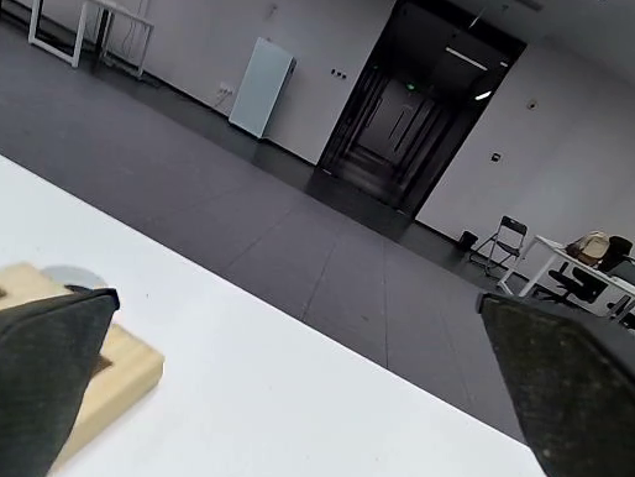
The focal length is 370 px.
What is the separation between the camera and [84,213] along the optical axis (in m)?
0.413

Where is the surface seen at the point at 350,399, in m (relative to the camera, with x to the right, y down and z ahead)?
(0.032, 0.156, 0.351)

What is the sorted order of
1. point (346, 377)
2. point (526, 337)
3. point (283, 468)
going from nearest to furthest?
point (526, 337) < point (283, 468) < point (346, 377)

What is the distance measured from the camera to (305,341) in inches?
15.61

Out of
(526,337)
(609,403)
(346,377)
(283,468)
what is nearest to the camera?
(609,403)

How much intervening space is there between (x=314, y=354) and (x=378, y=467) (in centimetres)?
12.4

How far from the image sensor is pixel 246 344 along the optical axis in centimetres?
34.8

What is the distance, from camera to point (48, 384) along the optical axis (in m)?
0.066

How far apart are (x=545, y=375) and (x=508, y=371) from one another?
1.4 cm

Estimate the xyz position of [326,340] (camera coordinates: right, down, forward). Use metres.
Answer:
(0.010, 0.116, 0.416)

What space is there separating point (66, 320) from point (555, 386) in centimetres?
9.5

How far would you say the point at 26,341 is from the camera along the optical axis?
6.0 cm

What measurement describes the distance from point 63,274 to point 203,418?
0.588ft

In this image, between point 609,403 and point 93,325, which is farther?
point 93,325

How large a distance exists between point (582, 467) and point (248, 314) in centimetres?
35.3

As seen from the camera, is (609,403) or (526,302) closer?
(609,403)

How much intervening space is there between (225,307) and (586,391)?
35.4 centimetres

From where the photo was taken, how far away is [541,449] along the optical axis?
0.235ft

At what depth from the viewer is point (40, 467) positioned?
6.3 centimetres

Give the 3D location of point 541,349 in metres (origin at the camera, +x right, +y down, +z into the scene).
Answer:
(0.043, 0.021, 0.072)

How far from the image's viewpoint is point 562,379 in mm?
67

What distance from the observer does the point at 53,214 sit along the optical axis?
0.385 m
